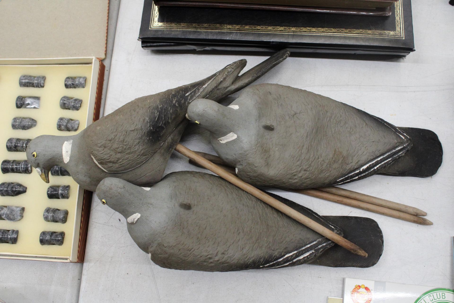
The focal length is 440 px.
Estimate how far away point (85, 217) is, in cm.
66.3
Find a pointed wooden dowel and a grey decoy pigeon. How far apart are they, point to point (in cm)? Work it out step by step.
Pointed wooden dowel: at (349, 195), depth ≈ 62.9 cm
Grey decoy pigeon: at (230, 225), depth ≈ 56.9 cm
Difference in the image plane ≈ 17.3 cm
Depth difference = 62.9 - 56.9 = 6.0 cm
Total distance = √(difference in the image plane² + depth difference²) = √(17.3² + 6.0²) = 18.3 cm
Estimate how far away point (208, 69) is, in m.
0.70
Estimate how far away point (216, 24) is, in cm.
66.8
